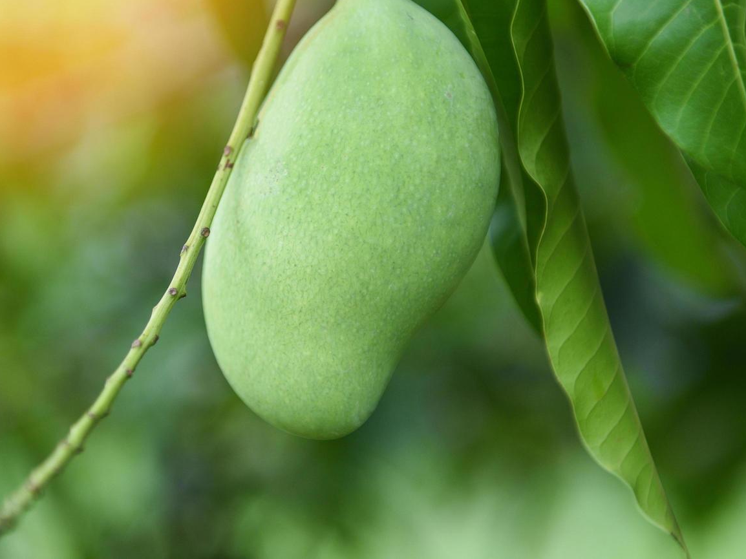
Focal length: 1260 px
* **the spot at (734, 4) distance from lens:** 319 mm
* **the green mango at (351, 211) depth value:** 329 mm
* **depth reading for the spot at (496, 15):** 365 mm
* **the spot at (441, 59) distance from viewpoint:** 342 mm
* **spatial distance the green mango at (351, 211) to the spot at (496, 15):** 81 mm
